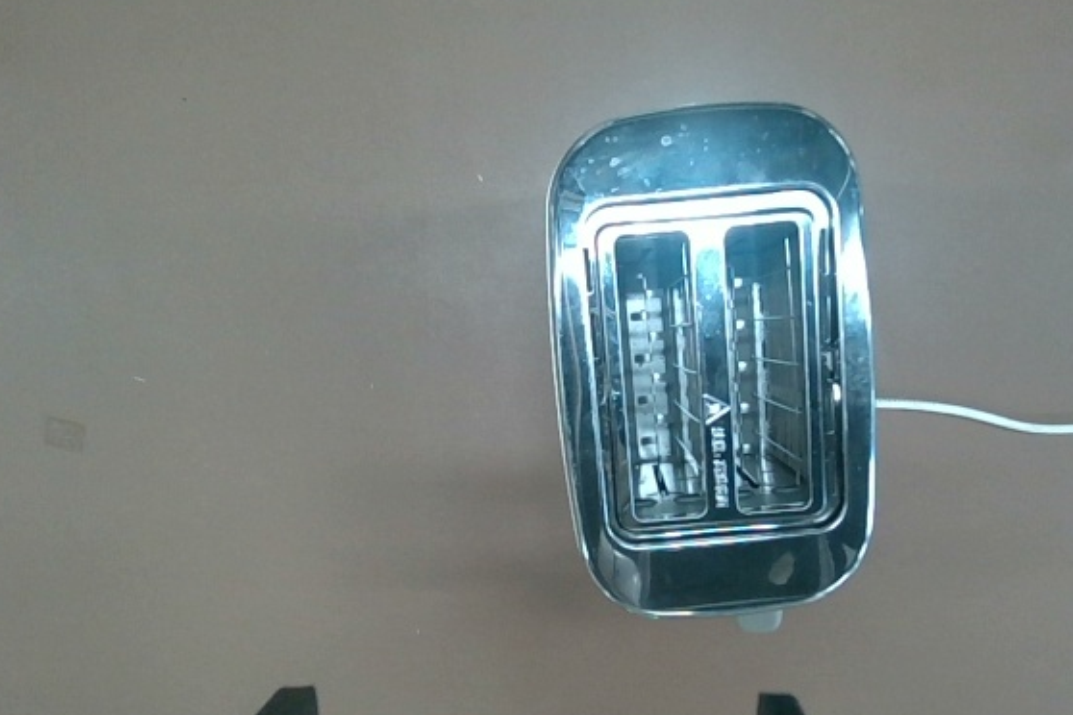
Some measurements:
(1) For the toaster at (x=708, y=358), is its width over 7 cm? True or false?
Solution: True
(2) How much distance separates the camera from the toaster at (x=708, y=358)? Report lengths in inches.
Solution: 14.3 in.
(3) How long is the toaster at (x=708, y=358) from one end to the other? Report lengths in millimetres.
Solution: I'd put the toaster at (x=708, y=358) at 247 mm.
